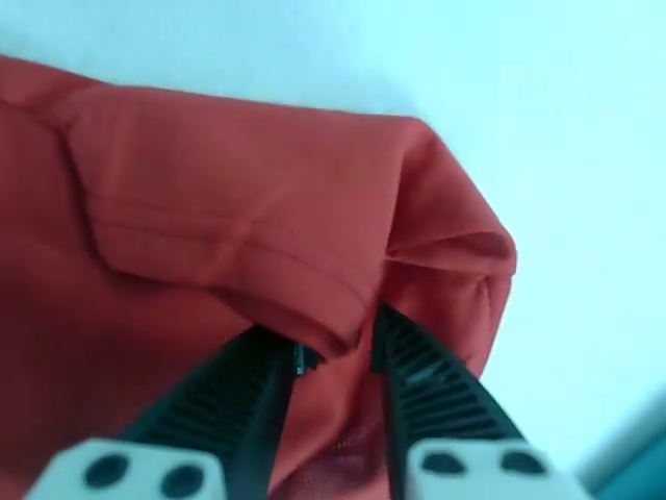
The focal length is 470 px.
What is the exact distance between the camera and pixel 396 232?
13.3 centimetres

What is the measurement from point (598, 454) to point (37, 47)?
22.4cm

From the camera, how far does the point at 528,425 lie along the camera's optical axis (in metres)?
0.17

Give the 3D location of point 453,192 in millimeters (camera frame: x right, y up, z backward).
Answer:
(30, 16, -126)

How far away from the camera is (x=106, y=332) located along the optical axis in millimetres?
137

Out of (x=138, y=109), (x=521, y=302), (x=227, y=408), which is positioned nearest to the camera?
(x=227, y=408)

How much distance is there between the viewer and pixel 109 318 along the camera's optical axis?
0.14 metres

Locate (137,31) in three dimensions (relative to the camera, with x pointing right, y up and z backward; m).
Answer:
(-0.055, 0.059, -0.127)

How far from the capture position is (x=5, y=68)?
12.3 cm

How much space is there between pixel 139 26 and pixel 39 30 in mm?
27

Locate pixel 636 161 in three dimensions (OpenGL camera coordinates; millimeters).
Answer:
(92, 28, -147)

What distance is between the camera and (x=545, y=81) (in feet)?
0.46

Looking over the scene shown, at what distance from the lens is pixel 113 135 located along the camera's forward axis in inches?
4.86

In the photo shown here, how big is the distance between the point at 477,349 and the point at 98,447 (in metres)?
0.10

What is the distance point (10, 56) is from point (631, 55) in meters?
0.17

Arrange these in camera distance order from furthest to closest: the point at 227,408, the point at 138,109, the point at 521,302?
the point at 521,302 → the point at 138,109 → the point at 227,408

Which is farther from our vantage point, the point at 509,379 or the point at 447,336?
the point at 509,379

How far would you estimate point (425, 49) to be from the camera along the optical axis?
13.4 centimetres

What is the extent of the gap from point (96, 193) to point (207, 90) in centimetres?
4.1

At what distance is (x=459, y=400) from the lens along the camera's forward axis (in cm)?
9.2

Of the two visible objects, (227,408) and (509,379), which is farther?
(509,379)

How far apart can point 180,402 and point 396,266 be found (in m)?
0.07
